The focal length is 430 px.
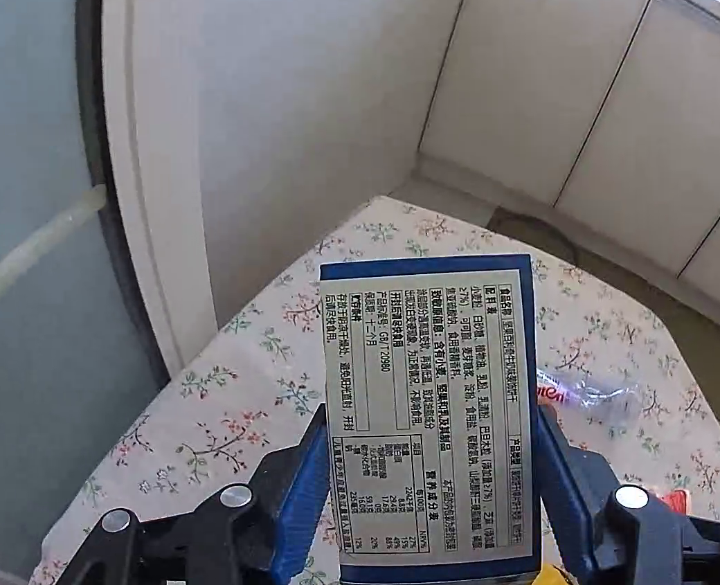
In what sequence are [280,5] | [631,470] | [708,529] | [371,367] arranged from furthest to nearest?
1. [280,5]
2. [631,470]
3. [371,367]
4. [708,529]

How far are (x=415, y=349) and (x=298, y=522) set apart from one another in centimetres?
5.1

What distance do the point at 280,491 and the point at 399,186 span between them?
3.651ft

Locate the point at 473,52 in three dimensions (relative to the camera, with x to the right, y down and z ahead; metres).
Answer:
(0.247, -0.581, 0.888)

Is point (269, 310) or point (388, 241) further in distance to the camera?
point (388, 241)

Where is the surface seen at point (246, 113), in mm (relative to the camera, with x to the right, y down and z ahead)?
(-145, -215, 476)

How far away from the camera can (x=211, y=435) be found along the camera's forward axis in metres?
0.325

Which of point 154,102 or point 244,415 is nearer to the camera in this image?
point 154,102

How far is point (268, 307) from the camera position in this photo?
428 mm

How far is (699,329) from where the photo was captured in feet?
2.950

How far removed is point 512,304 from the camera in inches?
4.09

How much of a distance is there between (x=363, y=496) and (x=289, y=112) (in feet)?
1.820

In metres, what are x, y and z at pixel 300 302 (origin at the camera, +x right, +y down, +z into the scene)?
(-0.062, 0.010, 0.439)

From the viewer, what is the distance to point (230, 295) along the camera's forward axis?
25.16 inches

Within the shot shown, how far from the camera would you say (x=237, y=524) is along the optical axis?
7.3cm

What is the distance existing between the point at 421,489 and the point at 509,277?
0.060m

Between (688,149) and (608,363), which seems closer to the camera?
(608,363)

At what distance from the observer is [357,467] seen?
0.105 m

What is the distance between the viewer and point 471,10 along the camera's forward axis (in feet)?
2.707

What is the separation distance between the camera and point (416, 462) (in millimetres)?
102

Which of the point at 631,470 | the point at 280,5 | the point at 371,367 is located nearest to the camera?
the point at 371,367

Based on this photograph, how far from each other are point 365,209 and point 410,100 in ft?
1.539

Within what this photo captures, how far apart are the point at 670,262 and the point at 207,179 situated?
1086 mm
